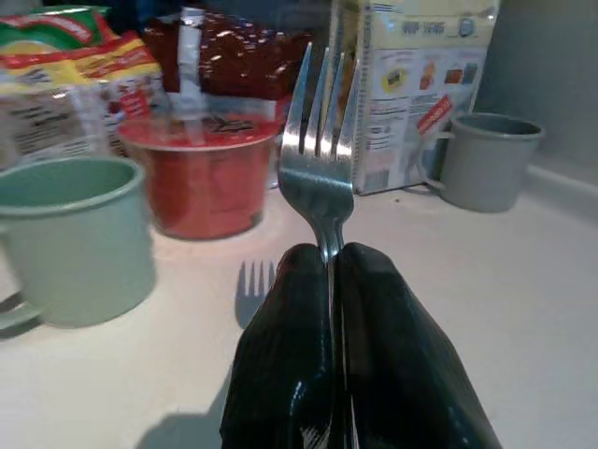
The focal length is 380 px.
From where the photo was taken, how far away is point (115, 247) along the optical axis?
216mm

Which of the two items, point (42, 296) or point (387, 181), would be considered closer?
point (42, 296)

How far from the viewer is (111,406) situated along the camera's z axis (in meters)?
0.176

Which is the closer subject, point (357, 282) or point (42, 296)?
point (357, 282)

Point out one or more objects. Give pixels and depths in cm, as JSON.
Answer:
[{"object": "steel fork", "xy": [318, 151], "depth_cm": 13.1}, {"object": "red instant-noodle cup", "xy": [206, 174], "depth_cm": 28.0}, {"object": "pale green mug", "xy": [69, 238], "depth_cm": 19.7}]

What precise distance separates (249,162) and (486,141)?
0.216m

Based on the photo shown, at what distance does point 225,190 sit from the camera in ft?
0.961

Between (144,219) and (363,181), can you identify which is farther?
(363,181)

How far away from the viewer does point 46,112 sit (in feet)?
0.913

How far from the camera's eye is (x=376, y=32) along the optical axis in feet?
1.036

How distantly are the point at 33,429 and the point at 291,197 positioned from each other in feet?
0.509

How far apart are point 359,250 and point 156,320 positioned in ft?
0.596

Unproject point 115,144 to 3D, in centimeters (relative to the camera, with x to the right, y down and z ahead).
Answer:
(-15.6, -7.0, 31.5)

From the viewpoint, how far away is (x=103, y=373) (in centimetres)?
19.2

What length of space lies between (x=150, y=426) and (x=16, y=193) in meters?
0.153

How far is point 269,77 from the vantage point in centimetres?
35.3

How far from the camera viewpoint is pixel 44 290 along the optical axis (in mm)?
208

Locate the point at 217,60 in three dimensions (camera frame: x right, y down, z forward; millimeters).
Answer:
(-78, -155, 347)
